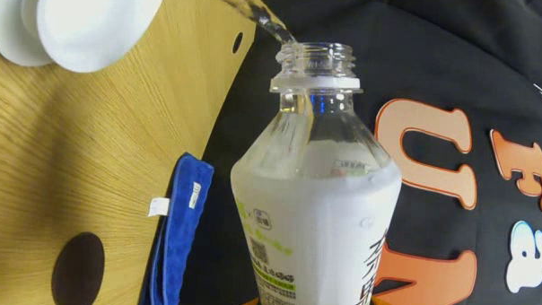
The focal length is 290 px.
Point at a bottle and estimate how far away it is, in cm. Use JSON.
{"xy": [316, 177], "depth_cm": 8.1}
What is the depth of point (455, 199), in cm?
64.3
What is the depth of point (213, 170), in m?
0.551
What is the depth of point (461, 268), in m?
0.582
